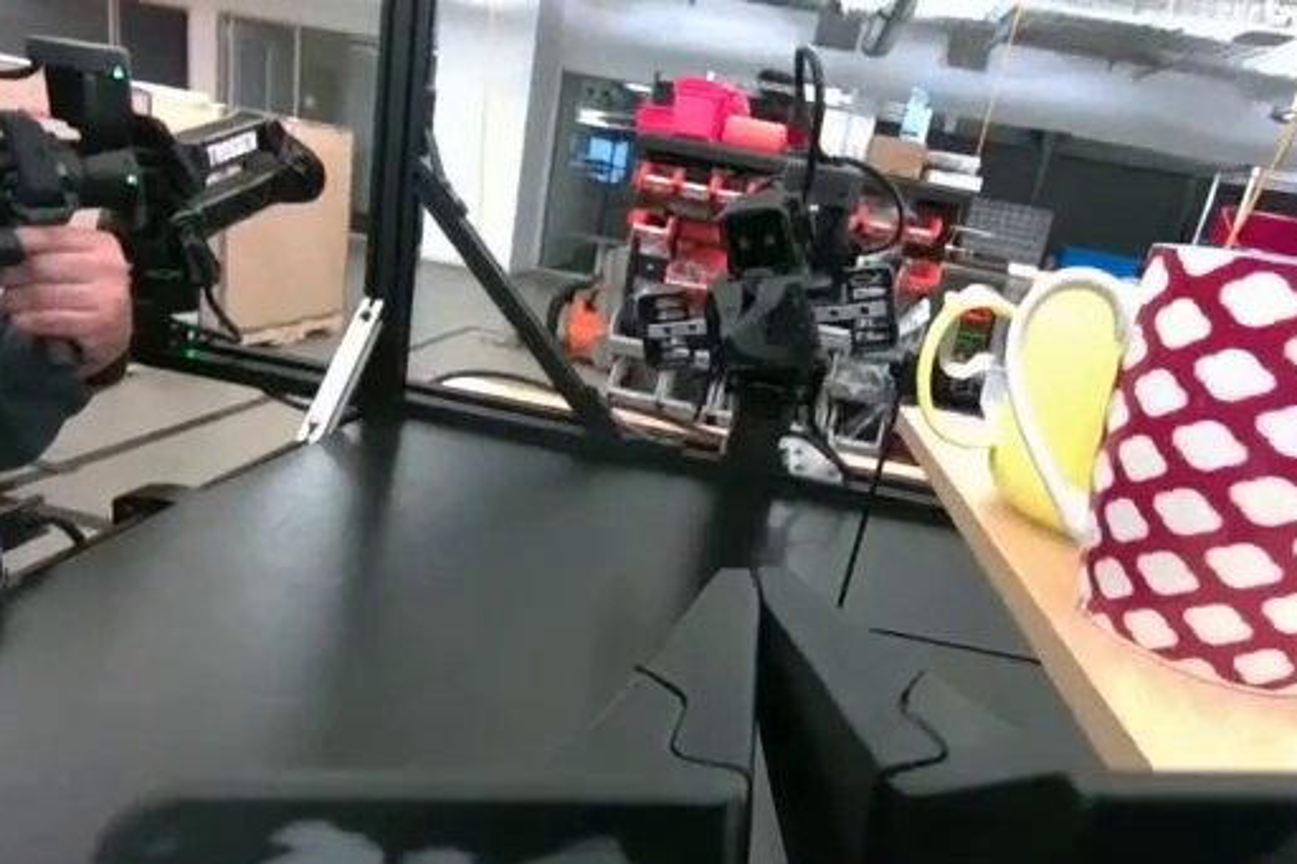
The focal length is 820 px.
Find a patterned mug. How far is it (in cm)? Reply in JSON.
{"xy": [1288, 452], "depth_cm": 18.9}
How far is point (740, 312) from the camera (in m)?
0.559
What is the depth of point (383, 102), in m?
0.726
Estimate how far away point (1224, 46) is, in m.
3.701
